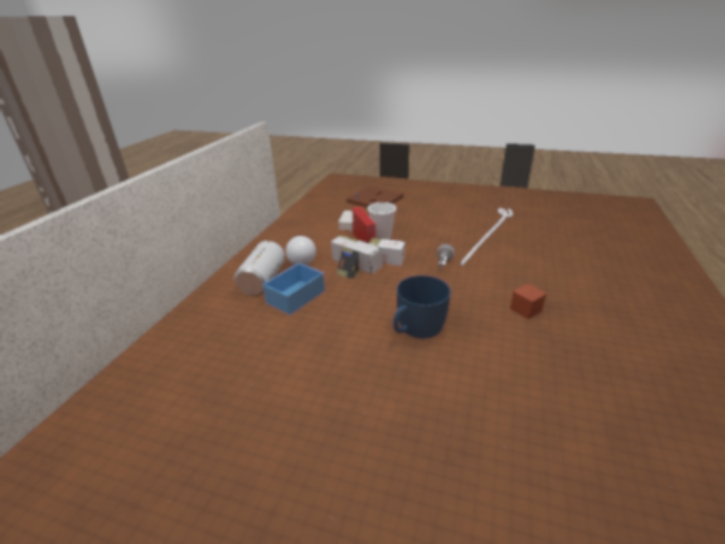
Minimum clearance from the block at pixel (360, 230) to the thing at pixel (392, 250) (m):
0.015 m
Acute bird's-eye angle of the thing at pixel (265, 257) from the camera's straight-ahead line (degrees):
11 deg
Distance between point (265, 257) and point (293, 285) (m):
0.082 m
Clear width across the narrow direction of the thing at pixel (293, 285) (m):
0.065 m
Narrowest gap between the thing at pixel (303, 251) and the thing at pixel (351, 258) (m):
0.061 m
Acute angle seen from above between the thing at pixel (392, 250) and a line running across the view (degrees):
18 deg
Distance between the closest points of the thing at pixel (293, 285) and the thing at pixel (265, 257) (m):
0.011 m
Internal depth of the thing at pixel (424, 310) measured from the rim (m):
0.076 m
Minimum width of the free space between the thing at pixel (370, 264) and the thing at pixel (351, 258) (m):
0.013 m
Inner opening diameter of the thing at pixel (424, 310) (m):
0.089 m
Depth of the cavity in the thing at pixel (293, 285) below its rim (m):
0.042 m
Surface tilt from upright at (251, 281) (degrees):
1 deg
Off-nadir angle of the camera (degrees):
58 deg
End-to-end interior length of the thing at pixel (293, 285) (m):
0.094 m
